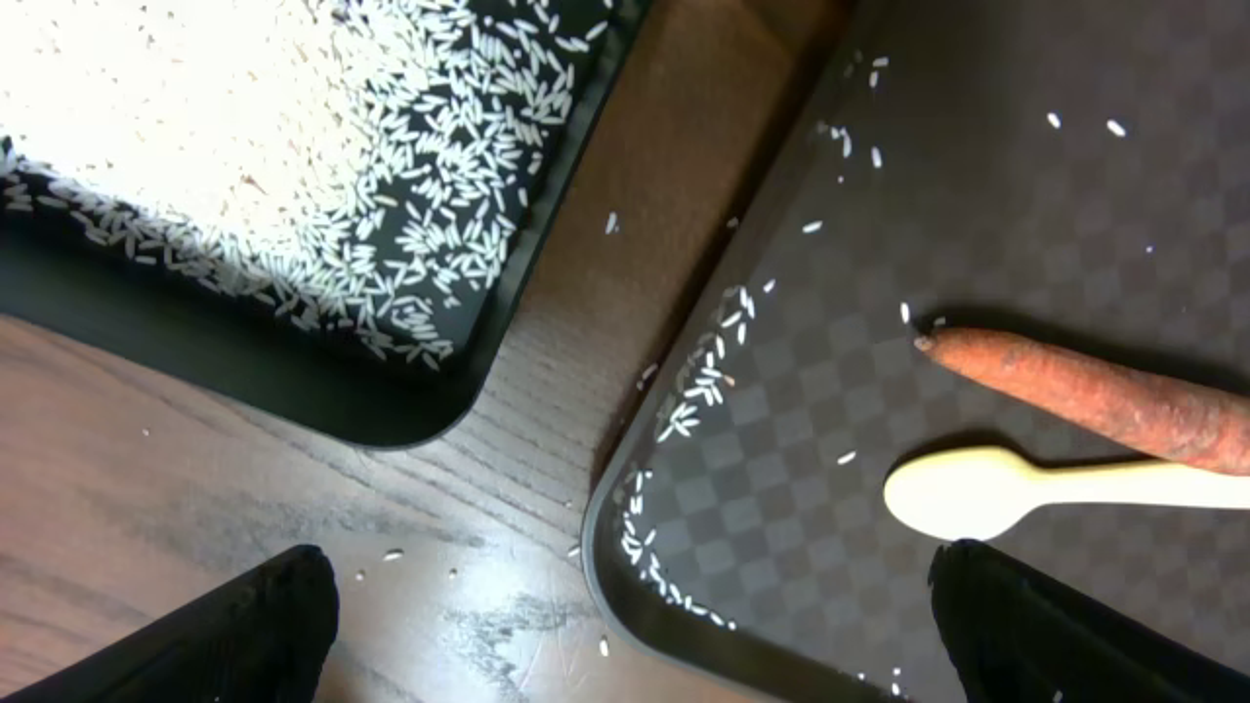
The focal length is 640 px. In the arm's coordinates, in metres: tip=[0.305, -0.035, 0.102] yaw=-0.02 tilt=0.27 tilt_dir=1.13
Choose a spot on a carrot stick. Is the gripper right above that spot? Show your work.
Carrot stick: pixel (1174, 418)
Where the gripper would land: (588, 389)
Error right in the image ≈ 0.195 m
Error up in the image ≈ -0.009 m
Image right, in the arm's axes = (cos(yaw), sin(yaw)) = (cos(-0.02), sin(-0.02)) = (1.000, -0.020)
Image up, in the arm's axes = (-sin(yaw), cos(yaw)) = (0.020, 1.000)
Move = error right × image right + error up × image up = 0.195 × (1.000, -0.020) + (-0.009) × (0.020, 1.000) = (0.195, -0.013) m
Goal = tip + move = (0.305, -0.035) + (0.195, -0.013) = (0.500, -0.048) m
Distance to move = √(0.195² + (-0.013)²) = 0.195 m
Lined up (within 0.02 m)? 0.195 ≥ 0.02, so no
